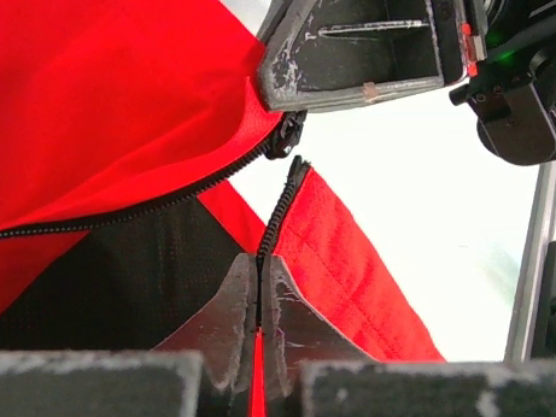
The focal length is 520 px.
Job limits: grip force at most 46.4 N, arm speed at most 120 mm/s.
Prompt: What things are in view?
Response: Fabric item, zipper, robot grippers, pale surface

Prompt: The surface at (279, 330) closer than the surface at (510, 353)? Reply YES or NO.
Response: YES

Prompt: What distance separates the surface at (378, 23) from the camera? Roughly is fine. Answer in a sentence.
Response: It's roughly 19 cm from the lens.

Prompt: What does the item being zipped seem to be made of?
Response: It seems to be made of woven fabric.

Prompt: Find the difference in distance from the camera, the surface at (6, 29) versus the zipper slider at (284, 137). Roughly is fine. Tell me briefly.
Response: Close to 6 cm.

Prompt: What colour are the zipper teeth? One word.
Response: Black

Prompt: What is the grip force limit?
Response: 46.4 N

